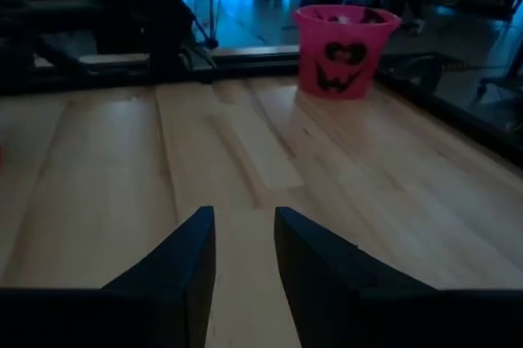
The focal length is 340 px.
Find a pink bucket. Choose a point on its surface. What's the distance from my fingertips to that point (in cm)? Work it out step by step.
Where the fingertips would meet: at (249, 221), depth ~ 10.9 cm
Pink bucket: at (343, 43), depth ~ 47.8 cm
Forward = object depth - fingertip depth = 47.8 - 10.9 = 36.9 cm
Right of the fingertips ~ 16.9 cm
Down from the fingertips ~ -19.0 cm
Distance = sqrt(forward**2 + right**2 + down**2) = sqrt(36.9**2 + 16.9**2 + (-19.0)**2) = 44.8 cm
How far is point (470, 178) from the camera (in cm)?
36.2
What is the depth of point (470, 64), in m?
3.071
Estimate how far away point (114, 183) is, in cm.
34.6
